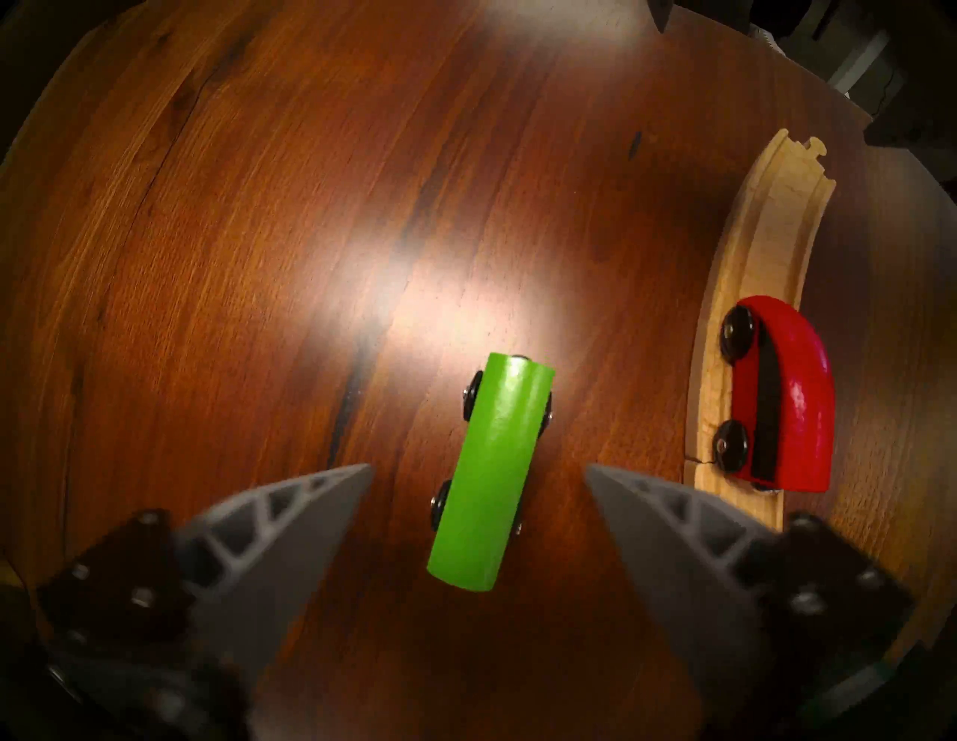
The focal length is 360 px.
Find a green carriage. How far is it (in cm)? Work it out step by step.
Pixel: (489, 478)
Edges: (454, 585), (522, 356)
Span in the image = √((522 − 454)² + (585 − 356)²) = 239 px
Physical span ≈ 7.0 cm
Distance = focal length × physical span ÷ span in the image = 360 × 7.0 ÷ 239 = 10.5 cm
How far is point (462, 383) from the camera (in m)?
0.146
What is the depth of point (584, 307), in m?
0.148
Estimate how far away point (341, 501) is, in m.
0.102
